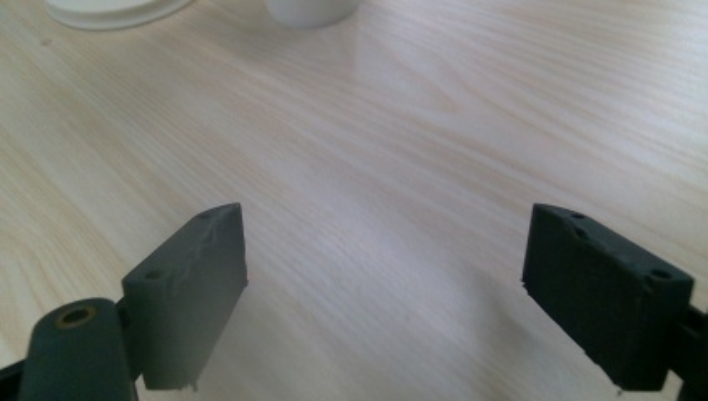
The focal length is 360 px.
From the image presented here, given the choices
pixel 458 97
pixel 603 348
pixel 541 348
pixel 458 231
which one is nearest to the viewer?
pixel 603 348

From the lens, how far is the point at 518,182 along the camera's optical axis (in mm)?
143

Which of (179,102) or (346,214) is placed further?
(179,102)

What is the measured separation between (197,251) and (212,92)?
12.6 centimetres

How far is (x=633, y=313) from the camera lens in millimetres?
65

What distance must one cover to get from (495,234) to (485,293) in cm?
2.3

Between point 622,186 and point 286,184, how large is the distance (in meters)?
0.131

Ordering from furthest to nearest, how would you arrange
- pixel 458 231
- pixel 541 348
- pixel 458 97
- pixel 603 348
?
pixel 458 97 → pixel 458 231 → pixel 541 348 → pixel 603 348

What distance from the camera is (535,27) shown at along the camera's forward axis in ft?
0.632

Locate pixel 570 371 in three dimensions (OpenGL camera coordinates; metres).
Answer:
(0.065, -0.051, -0.108)

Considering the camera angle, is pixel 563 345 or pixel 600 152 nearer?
pixel 563 345

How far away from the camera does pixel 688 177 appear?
0.141 m

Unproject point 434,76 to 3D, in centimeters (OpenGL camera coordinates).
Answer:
(4.0, 6.1, -17.7)

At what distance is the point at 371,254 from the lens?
5.07 inches

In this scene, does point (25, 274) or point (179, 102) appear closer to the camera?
point (25, 274)

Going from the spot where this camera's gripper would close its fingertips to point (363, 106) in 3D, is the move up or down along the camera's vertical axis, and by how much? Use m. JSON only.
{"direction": "up", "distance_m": 0.050}

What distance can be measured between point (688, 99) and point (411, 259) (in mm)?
150

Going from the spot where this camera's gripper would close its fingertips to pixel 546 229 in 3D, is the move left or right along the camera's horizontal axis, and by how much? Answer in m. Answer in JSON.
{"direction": "right", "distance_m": 0.038}

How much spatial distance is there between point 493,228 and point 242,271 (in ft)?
0.294

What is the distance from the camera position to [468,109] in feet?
0.540

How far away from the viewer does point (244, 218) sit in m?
0.137

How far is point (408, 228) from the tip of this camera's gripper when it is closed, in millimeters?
25

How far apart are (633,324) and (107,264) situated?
0.495 feet

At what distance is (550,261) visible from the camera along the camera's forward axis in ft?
0.282

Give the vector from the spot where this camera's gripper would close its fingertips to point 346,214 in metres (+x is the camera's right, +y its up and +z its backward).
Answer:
(-0.011, 0.001, -0.025)

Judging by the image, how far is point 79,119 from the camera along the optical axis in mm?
168

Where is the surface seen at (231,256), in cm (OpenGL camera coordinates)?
(-3.0, -1.4, -9.0)
